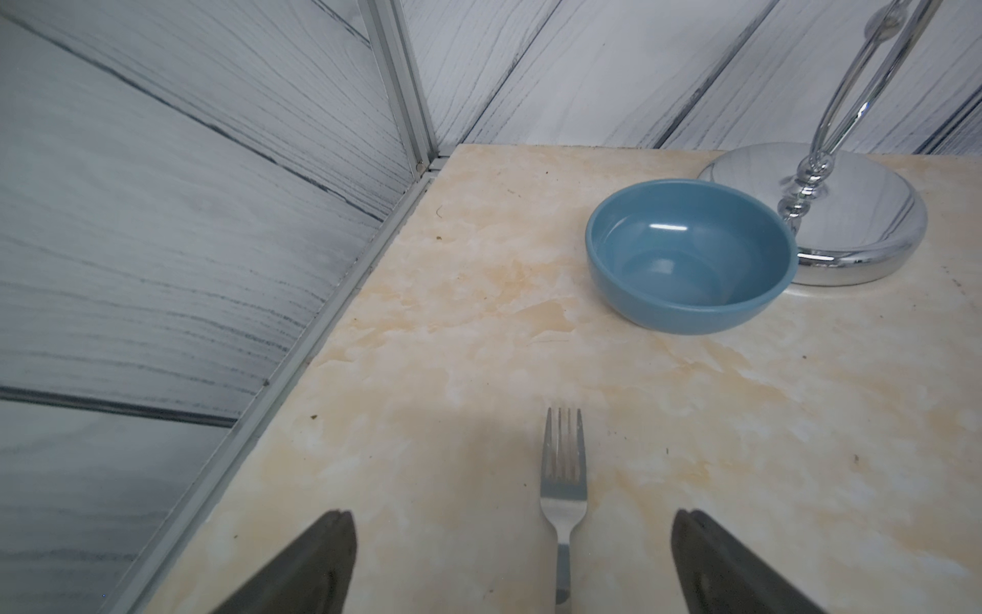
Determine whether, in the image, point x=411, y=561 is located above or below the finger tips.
below
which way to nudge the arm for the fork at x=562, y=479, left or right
right
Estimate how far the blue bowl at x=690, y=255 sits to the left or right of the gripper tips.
right 13.8 cm
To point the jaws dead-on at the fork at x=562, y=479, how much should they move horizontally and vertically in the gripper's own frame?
right 3.3 cm, then down 6.0 cm
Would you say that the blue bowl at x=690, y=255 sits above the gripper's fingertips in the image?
yes
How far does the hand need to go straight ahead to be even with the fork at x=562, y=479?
5.7 cm
